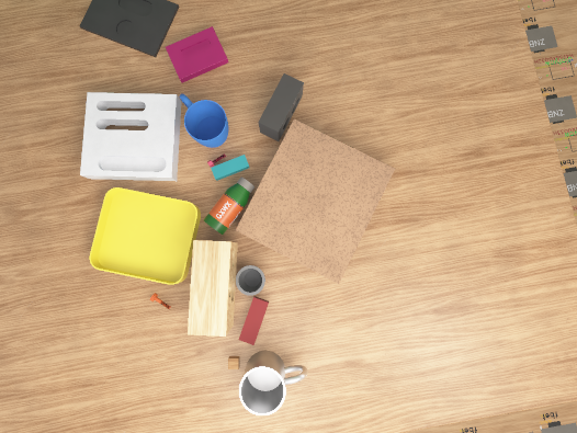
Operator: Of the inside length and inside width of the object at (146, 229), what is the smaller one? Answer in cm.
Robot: approximately 13.8 cm
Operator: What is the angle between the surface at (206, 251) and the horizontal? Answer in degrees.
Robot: approximately 0°
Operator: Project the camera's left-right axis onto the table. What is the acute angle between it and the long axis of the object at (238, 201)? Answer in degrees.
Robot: approximately 53°
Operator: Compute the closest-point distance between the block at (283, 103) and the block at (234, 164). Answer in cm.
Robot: approximately 5.1 cm
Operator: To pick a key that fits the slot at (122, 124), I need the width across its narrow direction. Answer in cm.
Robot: approximately 1.9 cm
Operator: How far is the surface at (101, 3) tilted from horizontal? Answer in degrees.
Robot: approximately 0°
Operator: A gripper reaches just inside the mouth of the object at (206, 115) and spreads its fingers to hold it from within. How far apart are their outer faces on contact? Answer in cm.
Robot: approximately 6.7 cm
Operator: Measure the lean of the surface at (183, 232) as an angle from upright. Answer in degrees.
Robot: approximately 90°
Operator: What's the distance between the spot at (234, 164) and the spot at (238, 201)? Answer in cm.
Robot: approximately 7.2 cm
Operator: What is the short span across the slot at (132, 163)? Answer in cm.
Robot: approximately 2.7 cm
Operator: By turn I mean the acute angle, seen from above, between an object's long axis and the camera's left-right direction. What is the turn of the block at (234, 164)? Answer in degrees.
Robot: approximately 22°
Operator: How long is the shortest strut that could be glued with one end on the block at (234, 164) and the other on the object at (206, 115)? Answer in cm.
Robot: approximately 3.2 cm
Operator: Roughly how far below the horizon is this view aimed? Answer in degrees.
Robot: approximately 85°
